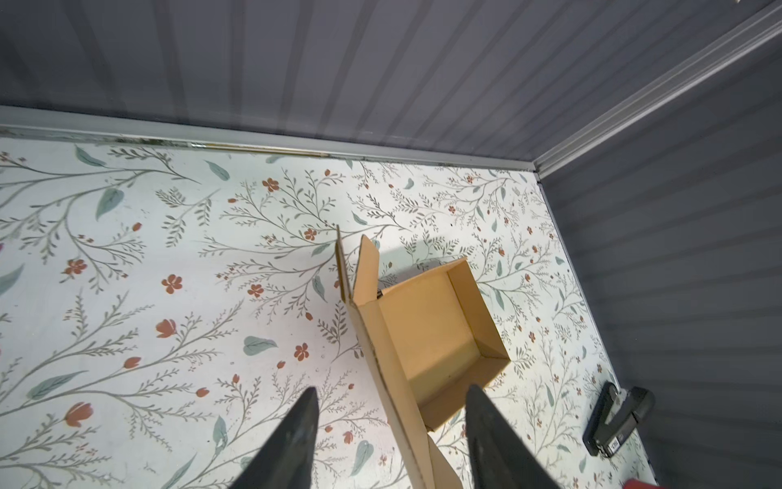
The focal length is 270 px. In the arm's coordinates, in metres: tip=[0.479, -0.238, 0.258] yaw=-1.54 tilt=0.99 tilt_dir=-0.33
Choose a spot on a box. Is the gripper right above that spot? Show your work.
Box: at (430, 342)
Where the gripper would land: (282, 387)
Error right in the image: about 0.182 m
Error up in the image: about 0.049 m
Image right, in the arm's axes = (cos(yaw), sin(yaw)) = (cos(-1.54), sin(-1.54)) = (0.031, -1.000)
Image up, in the arm's axes = (-sin(yaw), cos(yaw)) = (1.000, 0.031)
Move = error right * image right + error up * image up = 0.182 * (0.031, -1.000) + 0.049 * (1.000, 0.031) = (0.055, -0.180) m
Target = tip + move = (0.479, -0.238) + (0.055, -0.180) = (0.534, -0.418) m
Length of the move = sqrt(0.055^2 + (-0.180)^2) = 0.188 m
Lined up (within 0.02 m)? 0.188 >= 0.02, so no
